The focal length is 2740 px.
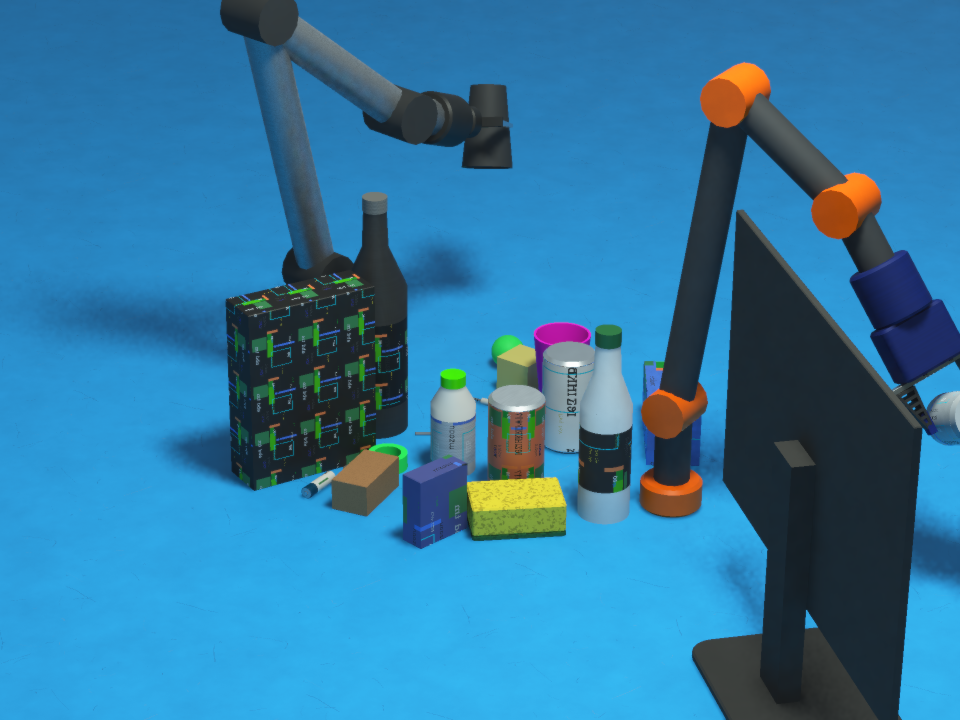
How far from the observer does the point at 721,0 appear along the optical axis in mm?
4896

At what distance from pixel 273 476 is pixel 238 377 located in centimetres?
12.9

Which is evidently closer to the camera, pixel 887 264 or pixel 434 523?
pixel 887 264

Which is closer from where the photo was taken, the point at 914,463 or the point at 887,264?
the point at 914,463

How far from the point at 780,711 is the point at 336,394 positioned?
2.373 ft

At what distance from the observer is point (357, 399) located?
3.230 metres

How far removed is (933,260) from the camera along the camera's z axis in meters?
3.834

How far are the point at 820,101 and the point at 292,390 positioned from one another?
1531 mm

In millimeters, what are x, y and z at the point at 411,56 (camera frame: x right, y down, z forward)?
(-115, -510, 4607)

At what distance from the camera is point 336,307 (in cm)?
316.4

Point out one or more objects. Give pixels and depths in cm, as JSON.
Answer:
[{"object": "can", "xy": [516, 433], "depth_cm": 314.0}]

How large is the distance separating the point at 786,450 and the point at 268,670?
591mm

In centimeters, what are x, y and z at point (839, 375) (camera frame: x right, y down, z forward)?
(33.8, 1.5, 257.5)

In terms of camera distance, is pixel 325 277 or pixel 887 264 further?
pixel 325 277

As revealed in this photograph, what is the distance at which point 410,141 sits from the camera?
10.791 ft

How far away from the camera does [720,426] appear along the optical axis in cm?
336.0

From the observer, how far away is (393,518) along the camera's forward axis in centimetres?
314.2

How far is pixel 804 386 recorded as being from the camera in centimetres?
268.0
